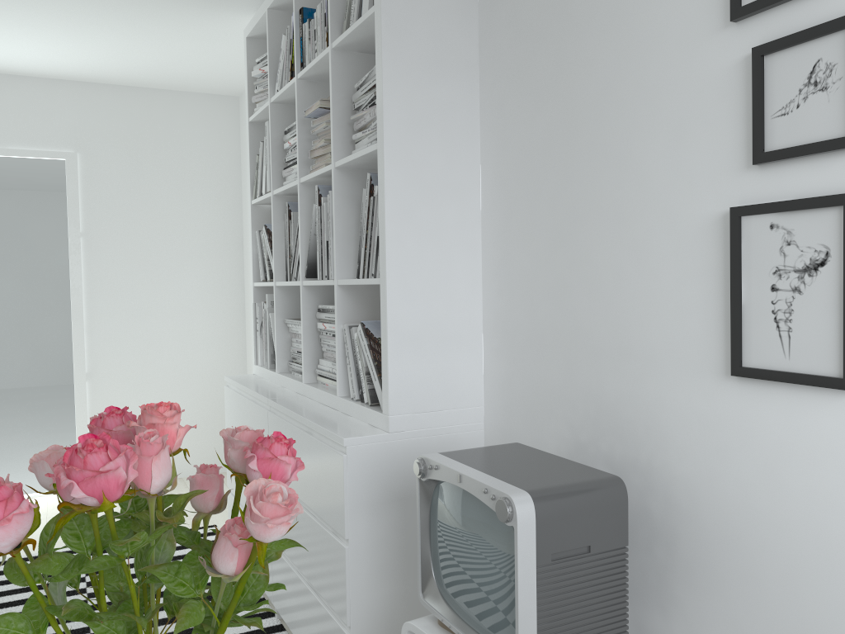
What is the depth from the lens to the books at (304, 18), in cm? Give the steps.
Edges: (311, 8), (301, 68)
Physical span across the line of sight ≈ 22.3 cm
Span in pixels = √((311 - 301)² + (68 - 8)²) = 61 px
Focal length ≈ 730 px
Distance from the camera = focal length · physical span / span in pixels = 730 · 22.3 / 61 = 266.9 cm
